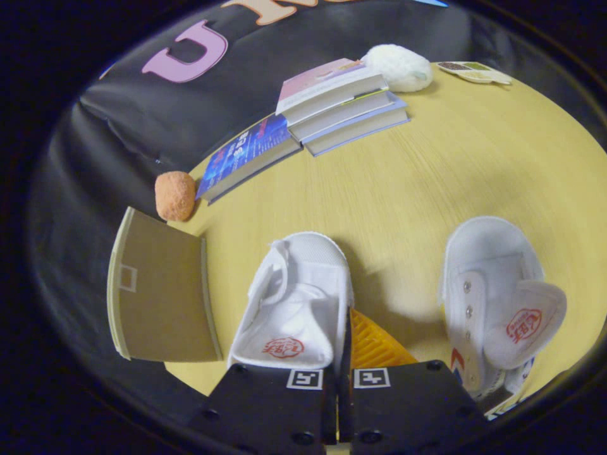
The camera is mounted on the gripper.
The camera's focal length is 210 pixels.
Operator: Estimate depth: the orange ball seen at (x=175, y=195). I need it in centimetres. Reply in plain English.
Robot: Approximately 43.9cm.
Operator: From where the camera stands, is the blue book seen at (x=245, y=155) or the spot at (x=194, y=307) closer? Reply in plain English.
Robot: The spot at (x=194, y=307) is closest.
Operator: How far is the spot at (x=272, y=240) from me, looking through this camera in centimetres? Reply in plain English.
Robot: It's about 27.8cm away.
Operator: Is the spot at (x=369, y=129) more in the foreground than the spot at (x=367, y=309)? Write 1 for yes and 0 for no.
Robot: 0
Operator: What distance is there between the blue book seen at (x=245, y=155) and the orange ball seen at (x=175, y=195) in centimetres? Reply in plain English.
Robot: Somewhere around 22.6cm.
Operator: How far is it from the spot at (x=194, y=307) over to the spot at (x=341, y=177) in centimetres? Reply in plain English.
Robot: It comes to 31.2cm.
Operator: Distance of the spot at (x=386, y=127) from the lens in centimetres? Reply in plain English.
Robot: It's roughly 26.2cm from the lens.
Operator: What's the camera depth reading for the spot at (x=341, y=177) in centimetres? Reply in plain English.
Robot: The spot at (x=341, y=177) sits about 26.3cm away.
